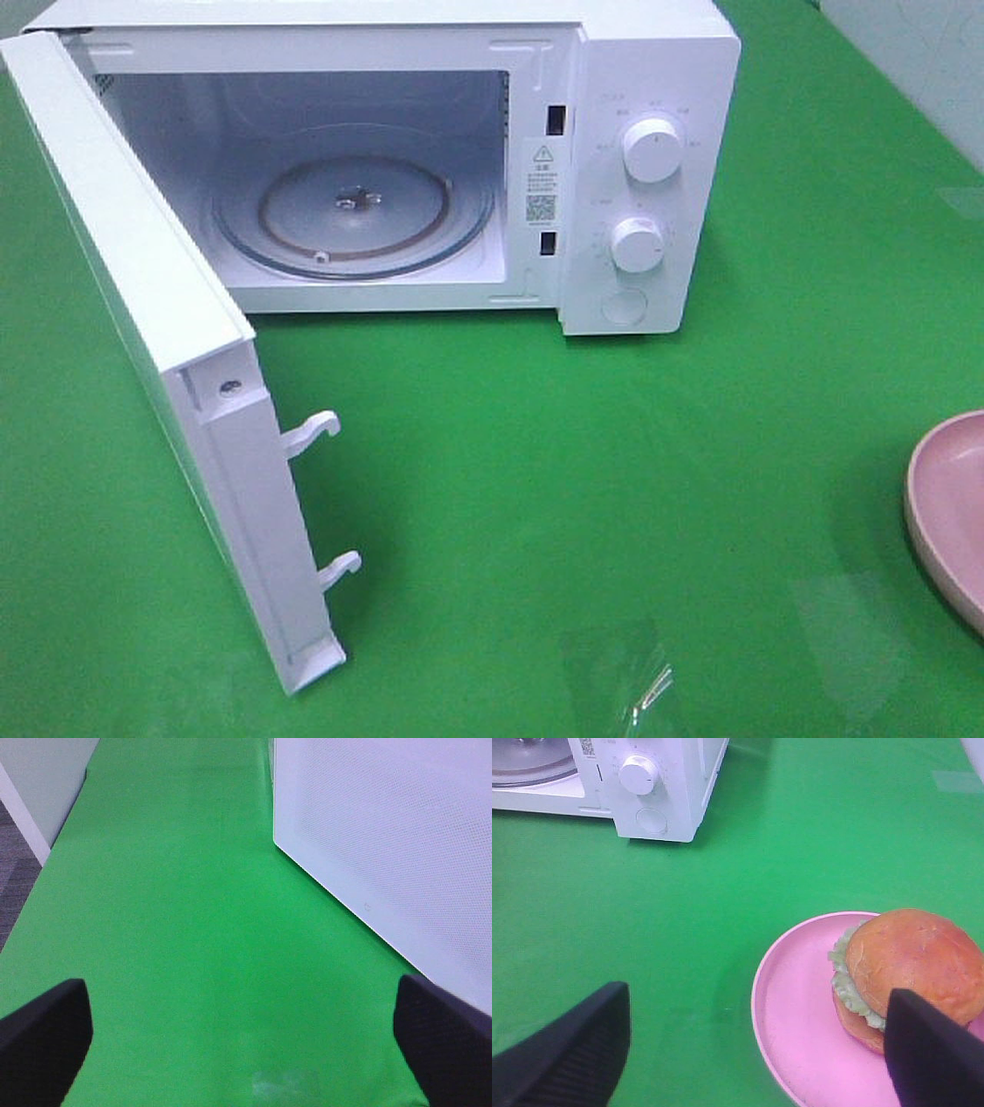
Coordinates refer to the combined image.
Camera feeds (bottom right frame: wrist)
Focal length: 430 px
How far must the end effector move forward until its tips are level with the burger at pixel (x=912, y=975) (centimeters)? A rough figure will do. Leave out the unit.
17

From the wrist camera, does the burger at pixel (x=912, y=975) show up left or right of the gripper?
right

